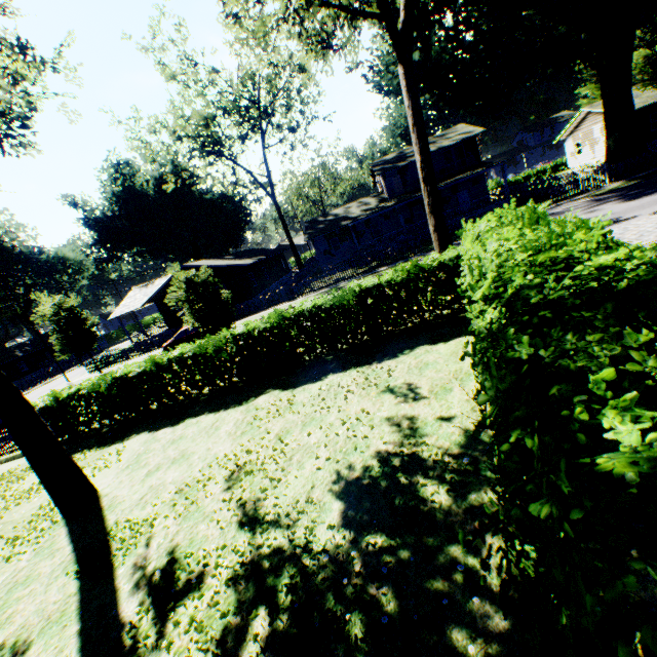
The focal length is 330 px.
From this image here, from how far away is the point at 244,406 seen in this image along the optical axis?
435 inches

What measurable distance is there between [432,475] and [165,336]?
31691mm

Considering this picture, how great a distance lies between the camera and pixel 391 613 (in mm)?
3764

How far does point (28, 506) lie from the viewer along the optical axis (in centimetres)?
1001

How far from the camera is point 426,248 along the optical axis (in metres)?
28.8

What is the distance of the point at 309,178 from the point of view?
68.1 metres

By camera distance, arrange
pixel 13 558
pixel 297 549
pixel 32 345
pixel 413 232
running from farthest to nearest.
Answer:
pixel 32 345, pixel 413 232, pixel 13 558, pixel 297 549

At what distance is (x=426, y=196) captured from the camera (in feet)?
44.8

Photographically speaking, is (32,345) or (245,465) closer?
(245,465)

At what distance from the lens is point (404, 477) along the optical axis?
217 inches

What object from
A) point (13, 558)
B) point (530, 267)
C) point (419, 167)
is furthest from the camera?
point (419, 167)

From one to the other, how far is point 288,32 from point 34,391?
4742 cm

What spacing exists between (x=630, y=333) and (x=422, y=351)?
296 inches

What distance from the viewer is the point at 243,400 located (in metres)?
11.5

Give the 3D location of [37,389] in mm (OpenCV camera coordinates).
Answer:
(-35216, 7391, 39750)

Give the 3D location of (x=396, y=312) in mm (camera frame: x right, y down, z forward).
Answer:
(2364, -551, 11375)

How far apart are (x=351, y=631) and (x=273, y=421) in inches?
231

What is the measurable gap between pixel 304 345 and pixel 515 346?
9930 mm

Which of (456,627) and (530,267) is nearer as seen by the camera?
(456,627)

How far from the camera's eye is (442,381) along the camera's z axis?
7.92 m

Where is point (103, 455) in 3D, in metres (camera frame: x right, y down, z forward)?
(-7.94, 4.47, 11.58)

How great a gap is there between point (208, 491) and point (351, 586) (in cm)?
425
